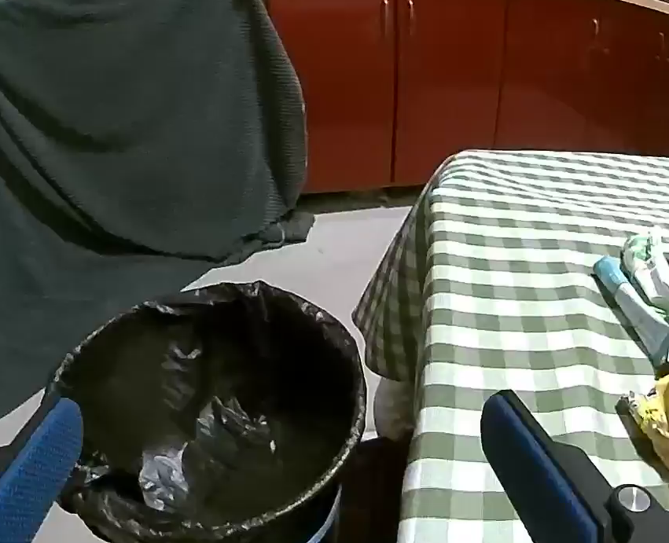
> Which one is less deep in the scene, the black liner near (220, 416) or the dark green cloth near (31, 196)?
black liner
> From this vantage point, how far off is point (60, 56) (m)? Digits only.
0.998
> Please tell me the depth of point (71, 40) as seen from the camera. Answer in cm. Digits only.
98.6
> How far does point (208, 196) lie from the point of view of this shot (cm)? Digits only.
126.8
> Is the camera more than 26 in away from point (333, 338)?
nope
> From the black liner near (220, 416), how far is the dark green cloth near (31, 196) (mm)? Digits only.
1092
